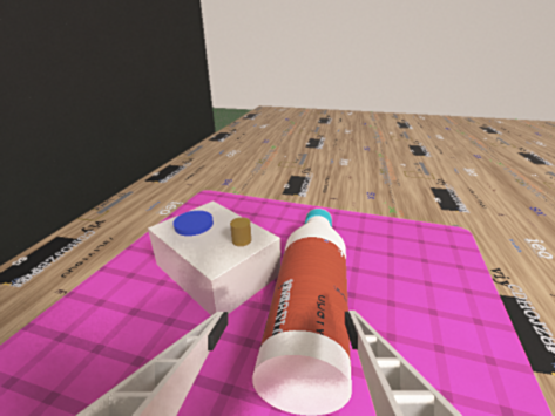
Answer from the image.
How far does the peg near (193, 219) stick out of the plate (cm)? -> 0.6
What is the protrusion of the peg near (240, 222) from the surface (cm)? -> 2.0
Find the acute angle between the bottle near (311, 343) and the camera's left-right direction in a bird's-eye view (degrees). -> 80
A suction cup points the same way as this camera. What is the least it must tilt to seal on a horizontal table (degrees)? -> 60
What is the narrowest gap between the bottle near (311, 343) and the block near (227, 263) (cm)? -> 0.5
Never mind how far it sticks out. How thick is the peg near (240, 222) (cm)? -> 1.8
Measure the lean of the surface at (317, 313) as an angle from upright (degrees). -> 77
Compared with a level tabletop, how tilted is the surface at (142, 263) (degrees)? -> 0
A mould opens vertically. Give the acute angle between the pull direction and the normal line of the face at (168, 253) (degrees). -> 89
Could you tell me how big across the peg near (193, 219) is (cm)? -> 3.7
